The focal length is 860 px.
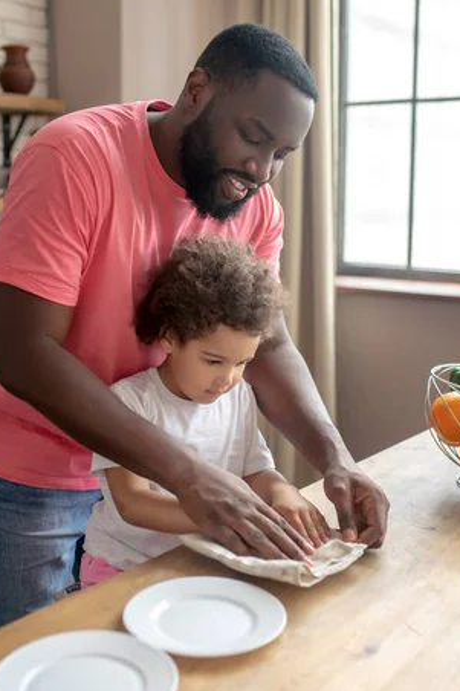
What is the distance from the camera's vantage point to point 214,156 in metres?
1.34

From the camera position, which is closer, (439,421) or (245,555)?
(245,555)

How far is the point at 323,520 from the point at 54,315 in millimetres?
486

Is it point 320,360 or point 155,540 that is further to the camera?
point 320,360

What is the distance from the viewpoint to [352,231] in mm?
3381

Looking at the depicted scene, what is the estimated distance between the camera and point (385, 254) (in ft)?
10.8

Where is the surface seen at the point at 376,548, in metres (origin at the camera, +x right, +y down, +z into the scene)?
(0.20, 0.28, 1.19)

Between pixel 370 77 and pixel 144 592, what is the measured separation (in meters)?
2.67

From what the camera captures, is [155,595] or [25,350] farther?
[25,350]

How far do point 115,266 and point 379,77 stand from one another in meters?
2.22

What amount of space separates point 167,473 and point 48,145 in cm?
51

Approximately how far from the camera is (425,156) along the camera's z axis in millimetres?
3145

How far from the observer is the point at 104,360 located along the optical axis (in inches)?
54.3

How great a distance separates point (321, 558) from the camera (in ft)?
3.67

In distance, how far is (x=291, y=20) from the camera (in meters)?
2.98

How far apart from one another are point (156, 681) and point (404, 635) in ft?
0.97

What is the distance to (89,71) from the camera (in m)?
3.09

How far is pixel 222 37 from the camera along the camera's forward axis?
4.52 feet

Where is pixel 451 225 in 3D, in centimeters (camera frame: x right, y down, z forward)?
(81, -44, 314)

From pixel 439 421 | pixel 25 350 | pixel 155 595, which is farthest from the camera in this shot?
pixel 439 421

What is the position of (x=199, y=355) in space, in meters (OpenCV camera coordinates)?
(-0.05, 0.02, 1.35)

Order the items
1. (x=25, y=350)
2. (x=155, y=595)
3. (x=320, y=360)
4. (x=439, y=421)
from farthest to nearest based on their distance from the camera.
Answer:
(x=320, y=360) > (x=439, y=421) > (x=25, y=350) > (x=155, y=595)

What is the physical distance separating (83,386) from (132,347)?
242 mm
